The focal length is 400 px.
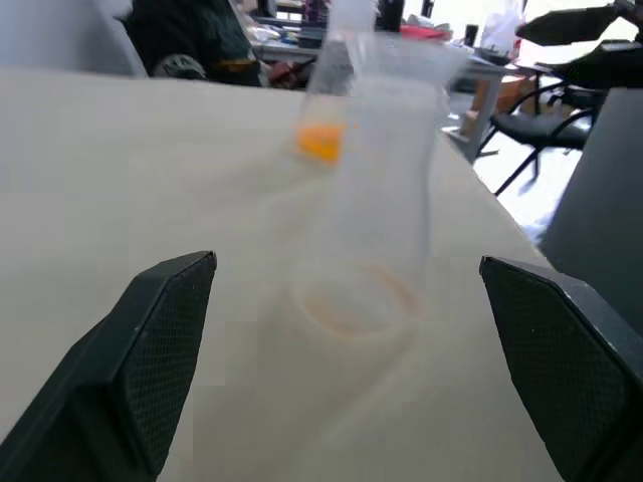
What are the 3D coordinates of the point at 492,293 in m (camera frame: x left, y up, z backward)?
(-0.043, -0.013, -0.098)

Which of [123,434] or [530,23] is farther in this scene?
[530,23]

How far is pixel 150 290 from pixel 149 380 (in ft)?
0.05

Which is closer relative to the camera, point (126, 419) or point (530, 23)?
point (126, 419)

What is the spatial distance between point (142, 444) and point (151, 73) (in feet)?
3.39

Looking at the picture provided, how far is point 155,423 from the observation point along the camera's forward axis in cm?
6.5

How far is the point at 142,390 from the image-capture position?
0.06 m

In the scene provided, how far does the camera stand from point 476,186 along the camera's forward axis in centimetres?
44.0

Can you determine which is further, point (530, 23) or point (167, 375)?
point (530, 23)

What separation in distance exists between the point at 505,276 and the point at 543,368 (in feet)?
0.08

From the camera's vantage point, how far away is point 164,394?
0.07 metres

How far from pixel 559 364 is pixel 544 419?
0.041 feet

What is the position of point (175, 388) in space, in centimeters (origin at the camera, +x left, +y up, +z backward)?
(2.7, -2.7, -7.3)

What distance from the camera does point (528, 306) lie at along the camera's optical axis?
0.261ft

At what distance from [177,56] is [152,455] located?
1.00m

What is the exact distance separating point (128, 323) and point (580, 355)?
74mm

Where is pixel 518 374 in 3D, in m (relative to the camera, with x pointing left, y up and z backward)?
(-0.042, -0.028, -0.083)

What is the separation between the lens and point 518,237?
0.36 metres

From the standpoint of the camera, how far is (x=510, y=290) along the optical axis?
0.09 metres

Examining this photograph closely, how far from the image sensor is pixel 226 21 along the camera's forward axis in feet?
3.43

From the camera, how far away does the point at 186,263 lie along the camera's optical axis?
3.37 inches
